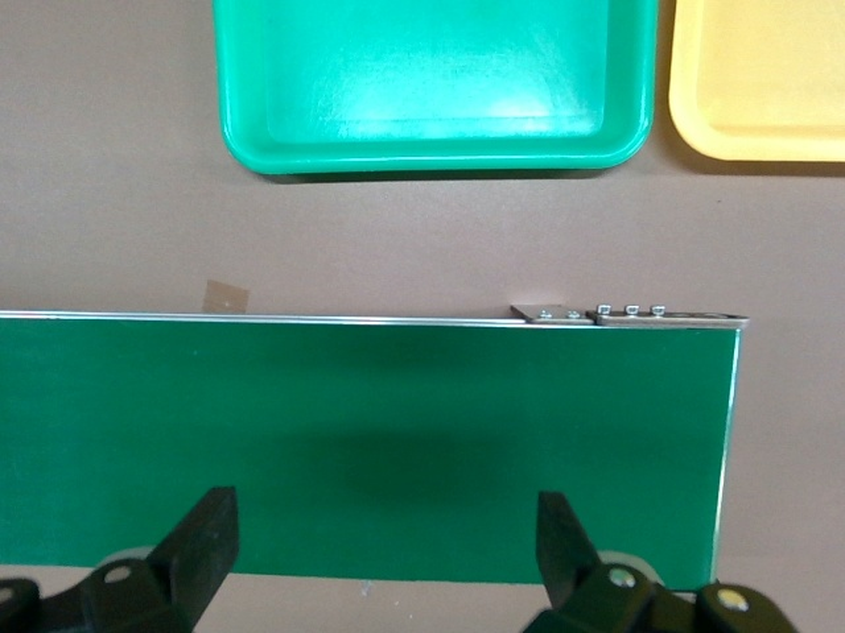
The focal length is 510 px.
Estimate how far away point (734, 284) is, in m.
0.325
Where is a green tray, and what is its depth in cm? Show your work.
Pixel: (336, 85)
Endpoints: (219, 87), (652, 87)
Apparent size = 652 - 219 = 433 px
Actual size ≈ 25.1 cm
Distance = focal length · actual size / apparent size = 510 · 25.1 / 433 = 29.6 cm
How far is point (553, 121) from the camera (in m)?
0.315
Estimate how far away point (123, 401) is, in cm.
28.1
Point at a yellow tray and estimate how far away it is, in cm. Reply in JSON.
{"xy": [758, 65], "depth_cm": 30.4}
